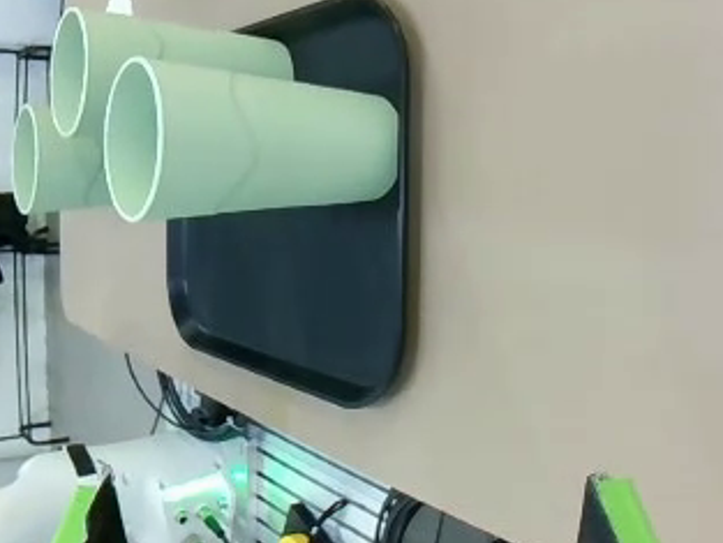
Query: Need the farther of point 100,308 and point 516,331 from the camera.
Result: Point 100,308
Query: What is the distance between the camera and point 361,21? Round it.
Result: 52 centimetres
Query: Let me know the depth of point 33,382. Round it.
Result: 425 centimetres
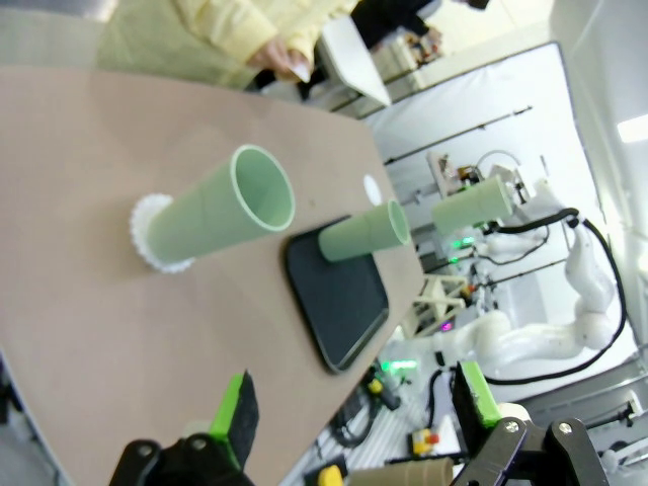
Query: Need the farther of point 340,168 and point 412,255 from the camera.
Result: Point 412,255
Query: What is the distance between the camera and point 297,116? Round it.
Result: 80 centimetres
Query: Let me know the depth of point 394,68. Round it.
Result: 348 centimetres
